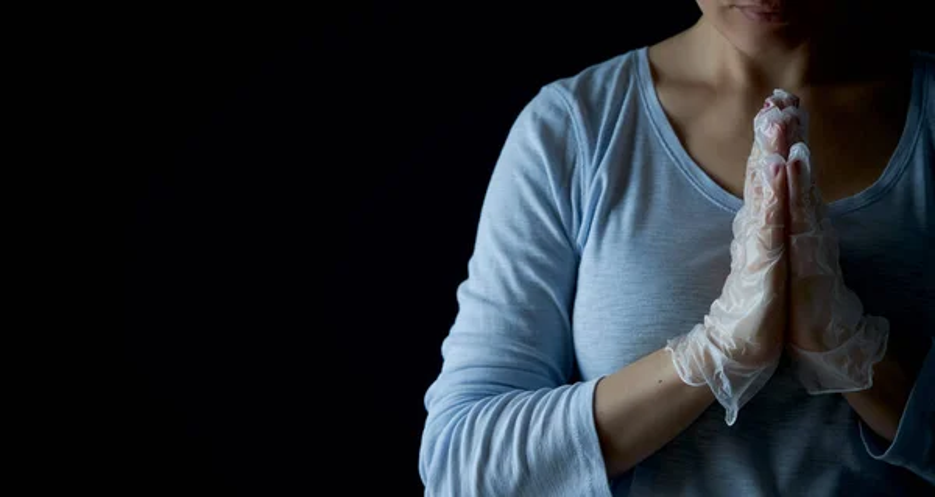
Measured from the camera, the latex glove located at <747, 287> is 3.9 ft away.
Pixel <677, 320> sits 4.1 ft from the camera.
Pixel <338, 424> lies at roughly 5.3 ft from the camera.
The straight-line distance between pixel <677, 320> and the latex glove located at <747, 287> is 0.3 ft.
